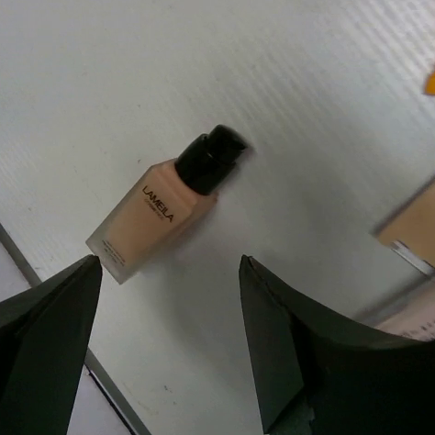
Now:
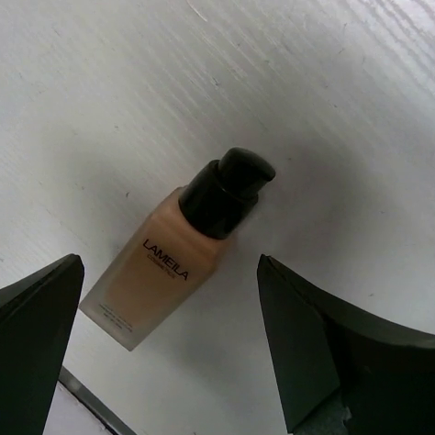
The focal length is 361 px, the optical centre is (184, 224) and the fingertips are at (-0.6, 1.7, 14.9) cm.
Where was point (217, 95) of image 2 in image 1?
[215, 87]
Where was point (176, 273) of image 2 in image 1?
[164, 215]
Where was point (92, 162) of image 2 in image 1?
[116, 133]
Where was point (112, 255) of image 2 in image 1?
[117, 201]
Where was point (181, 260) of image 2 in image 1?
[169, 205]
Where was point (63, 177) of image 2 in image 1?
[92, 143]
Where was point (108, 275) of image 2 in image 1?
[112, 216]
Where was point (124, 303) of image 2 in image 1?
[121, 239]
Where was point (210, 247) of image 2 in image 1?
[193, 198]
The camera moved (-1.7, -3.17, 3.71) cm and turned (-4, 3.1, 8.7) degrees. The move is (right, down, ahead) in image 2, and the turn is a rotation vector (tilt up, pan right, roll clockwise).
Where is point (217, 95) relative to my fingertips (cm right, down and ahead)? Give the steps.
Same point in image 1: (215, 87)
Lens distortion: small
With the camera's turn undone = (215, 87) rotated by (4, -3.1, -8.7) degrees = (173, 56)
Disparity in x = 173 − 217 = -44 px
Pixels from centre = 173 − 184 = -11 px
Depth = (focal length × move right − pixels from centre × move ahead) / disparity = (361 × (-1.7) − (-11) × 3.71) / (-44) = (-613.7 − (-40.81)) / (-44) = -572.89 / (-44) = 13.0 cm
Right of the camera = (x − centre x) × depth / focal length = (217 − 184) × 13.0 / 361 = 1.2 cm
Down from the camera = (y − centre y) × depth / focal length = (95 − 224) × 13.0 / 361 = -4.6 cm
From the fingertips = (right, down, depth) − fingertips = (1.2, -4.6, 13.0) − (-0.6, 1.7, 14.9) = (1.8, -6.3, -1.9) cm
Between the fingers? no
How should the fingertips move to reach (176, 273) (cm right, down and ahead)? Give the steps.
Same point in image 1: (164, 215)
Lens distortion: small
With the camera's turn undone = (164, 215) rotated by (4, -3.1, -8.7) degrees = (141, 194)
Disparity in y = 194 − 273 = -79 px
Pixels from centre = 194 − 224 = -30 px
Depth = (focal length × move down − pixels from centre × move ahead) / disparity = (361 × (-3.17) − (-30) × 3.71) / (-79) = (-1144.37 − (-111.3)) / (-79) = -1033.07 / (-79) = 13.1 cm
Right of the camera = (x − centre x) × depth / focal length = (176 − 184) × 13.1 / 361 = -0.3 cm
Down from the camera = (y − centre y) × depth / focal length = (273 − 224) × 13.1 / 361 = 1.8 cm
From the fingertips = (right, down, depth) − fingertips = (-0.3, 1.8, 13.1) − (-0.6, 1.7, 14.9) = (0.3, 0.1, -1.8) cm
Between the fingers? maybe
